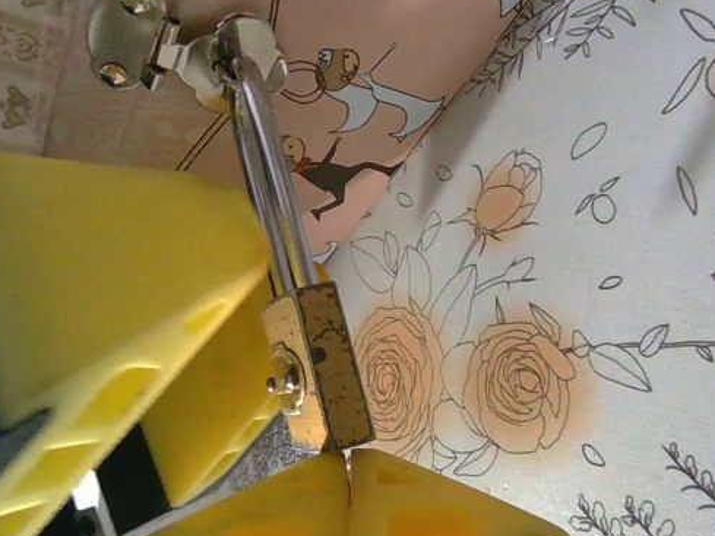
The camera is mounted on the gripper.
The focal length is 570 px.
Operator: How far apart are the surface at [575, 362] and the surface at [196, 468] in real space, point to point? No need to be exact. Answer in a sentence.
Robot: I get 9 cm.
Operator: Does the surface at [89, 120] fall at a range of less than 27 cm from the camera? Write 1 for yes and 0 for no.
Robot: 1
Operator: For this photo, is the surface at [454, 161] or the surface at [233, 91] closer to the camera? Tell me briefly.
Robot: Going with the surface at [233, 91].
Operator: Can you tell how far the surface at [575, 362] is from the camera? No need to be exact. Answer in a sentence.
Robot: The depth is 10 cm.
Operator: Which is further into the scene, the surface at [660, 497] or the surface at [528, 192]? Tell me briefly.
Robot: Looks like the surface at [528, 192].
